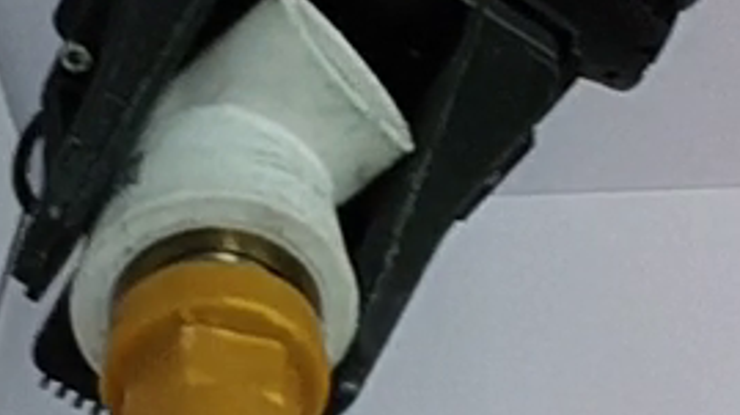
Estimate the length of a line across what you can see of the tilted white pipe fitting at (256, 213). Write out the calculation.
Actual size ≈ 3.3 cm
Edge pixels: (135, 150), (349, 262)
Size in pixels = sqrt((349 - 135)^2 + (262 - 150)^2) = 242 px
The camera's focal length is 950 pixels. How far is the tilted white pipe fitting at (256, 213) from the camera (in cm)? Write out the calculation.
Depth = focal length * actual size / size in pixels = 950 * 3.3 / 242 = 13.0 cm
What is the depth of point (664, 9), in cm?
24.9
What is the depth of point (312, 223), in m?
0.116
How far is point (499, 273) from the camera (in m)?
0.812
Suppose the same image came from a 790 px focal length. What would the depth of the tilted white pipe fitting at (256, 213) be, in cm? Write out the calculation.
Depth = focal length * actual size / size in pixels = 790 * 3.3 / 242 = 10.8 cm
